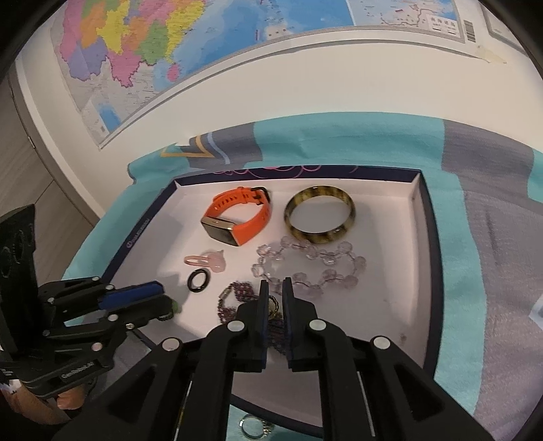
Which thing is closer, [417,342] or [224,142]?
[417,342]

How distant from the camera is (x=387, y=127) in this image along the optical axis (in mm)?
192

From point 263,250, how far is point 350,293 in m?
0.08

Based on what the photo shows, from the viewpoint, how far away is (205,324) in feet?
0.47

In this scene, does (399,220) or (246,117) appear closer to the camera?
(399,220)

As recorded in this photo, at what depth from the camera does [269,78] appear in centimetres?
21.4

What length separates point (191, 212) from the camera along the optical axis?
0.24 m

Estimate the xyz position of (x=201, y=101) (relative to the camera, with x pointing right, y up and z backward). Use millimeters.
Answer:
(-115, 215, -272)

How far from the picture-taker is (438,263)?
0.09 m

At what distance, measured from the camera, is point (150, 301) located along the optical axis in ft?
0.42

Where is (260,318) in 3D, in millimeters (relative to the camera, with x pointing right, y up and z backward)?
(-5, -36, -83)

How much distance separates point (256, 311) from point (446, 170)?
0.27 meters

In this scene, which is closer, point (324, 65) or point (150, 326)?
point (150, 326)

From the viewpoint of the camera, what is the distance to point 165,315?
15.1 cm

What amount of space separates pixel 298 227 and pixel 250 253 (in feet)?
0.15

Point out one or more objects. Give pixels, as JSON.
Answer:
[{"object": "wall map", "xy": [142, 43]}]

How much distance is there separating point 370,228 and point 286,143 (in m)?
0.17

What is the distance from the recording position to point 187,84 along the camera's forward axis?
0.25 m
